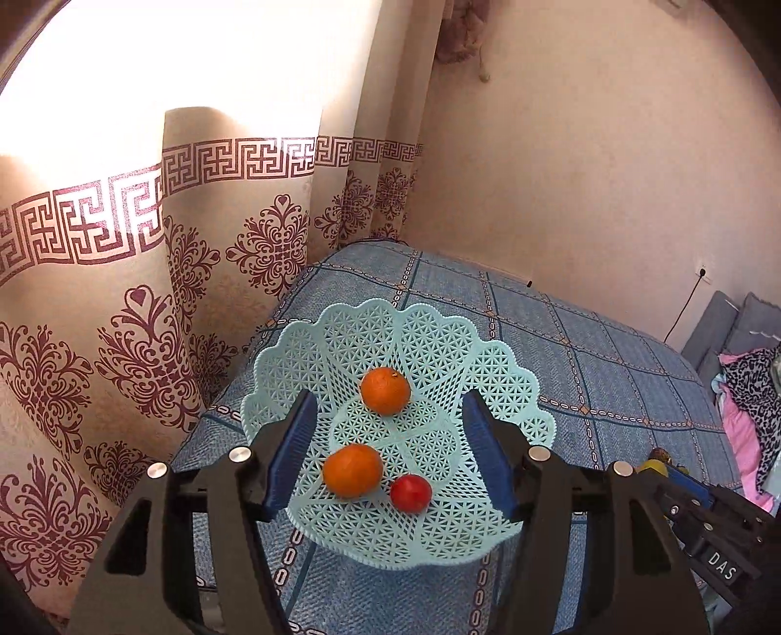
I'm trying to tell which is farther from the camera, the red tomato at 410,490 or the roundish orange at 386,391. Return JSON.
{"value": "roundish orange"}

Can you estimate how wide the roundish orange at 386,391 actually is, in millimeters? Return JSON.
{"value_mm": 40}

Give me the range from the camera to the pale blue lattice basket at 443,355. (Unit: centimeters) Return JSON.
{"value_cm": 27.6}

